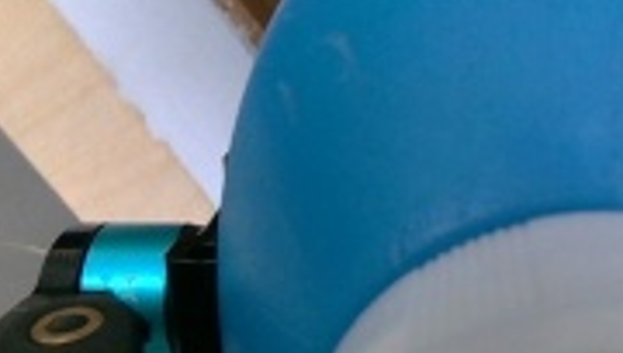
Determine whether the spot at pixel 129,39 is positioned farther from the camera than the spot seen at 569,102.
Yes
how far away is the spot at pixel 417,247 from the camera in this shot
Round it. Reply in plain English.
The distance between the lens and the spot at pixel 417,247 is 3 inches.
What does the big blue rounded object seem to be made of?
Probably plastic
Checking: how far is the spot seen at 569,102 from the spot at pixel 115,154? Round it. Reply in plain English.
Going straight from the spot seen at 569,102 to the spot at pixel 115,154 covers 14 inches.
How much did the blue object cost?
I can't tell its price from the photo.
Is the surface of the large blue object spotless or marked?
Marked with faint scuffs
